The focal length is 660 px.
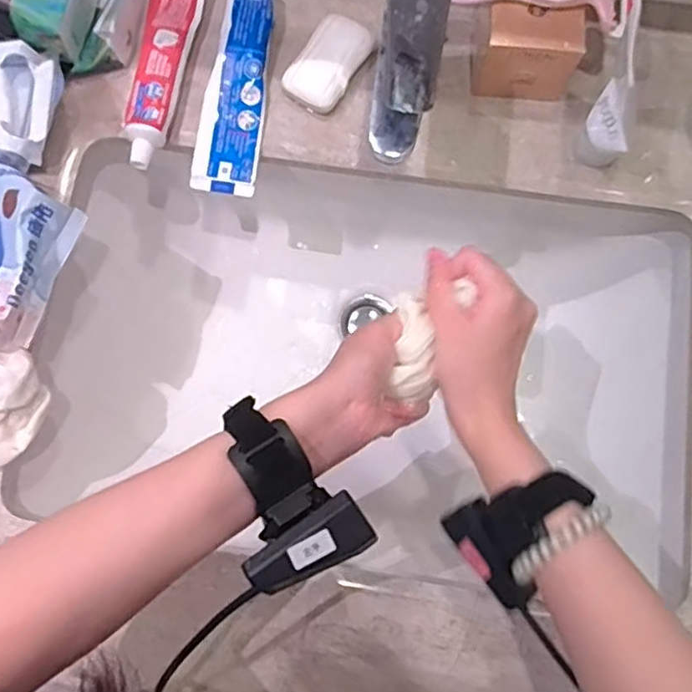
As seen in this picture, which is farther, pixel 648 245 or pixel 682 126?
pixel 648 245

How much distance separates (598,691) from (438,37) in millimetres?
376

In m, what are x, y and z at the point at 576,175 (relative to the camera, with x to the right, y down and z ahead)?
(0.189, -0.140, 0.538)

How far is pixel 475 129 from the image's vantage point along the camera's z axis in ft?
1.79

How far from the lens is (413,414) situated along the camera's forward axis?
0.42 m

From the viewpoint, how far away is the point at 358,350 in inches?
15.10

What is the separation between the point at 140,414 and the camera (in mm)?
616

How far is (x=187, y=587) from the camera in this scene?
1.515 ft

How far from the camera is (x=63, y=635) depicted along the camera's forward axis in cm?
30.1

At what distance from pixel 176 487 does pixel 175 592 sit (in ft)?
0.54

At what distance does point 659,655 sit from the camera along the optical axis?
306 millimetres

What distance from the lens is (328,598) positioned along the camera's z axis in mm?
470

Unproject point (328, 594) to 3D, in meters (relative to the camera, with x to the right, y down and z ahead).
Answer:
(-0.012, 0.177, 0.470)

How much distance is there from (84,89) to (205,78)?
0.334 feet

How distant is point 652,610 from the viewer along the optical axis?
0.33m

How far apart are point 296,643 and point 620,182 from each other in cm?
43.7

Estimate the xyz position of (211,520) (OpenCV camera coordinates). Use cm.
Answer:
(-6.9, 9.0, 33.9)

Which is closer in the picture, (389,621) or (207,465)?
(207,465)

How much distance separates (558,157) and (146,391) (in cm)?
42.4

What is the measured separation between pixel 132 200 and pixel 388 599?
42.6 centimetres

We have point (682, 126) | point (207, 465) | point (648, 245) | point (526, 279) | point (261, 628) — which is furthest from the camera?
point (526, 279)

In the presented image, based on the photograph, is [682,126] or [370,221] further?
[370,221]

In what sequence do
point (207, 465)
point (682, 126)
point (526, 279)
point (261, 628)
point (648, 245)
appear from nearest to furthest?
1. point (207, 465)
2. point (261, 628)
3. point (682, 126)
4. point (648, 245)
5. point (526, 279)
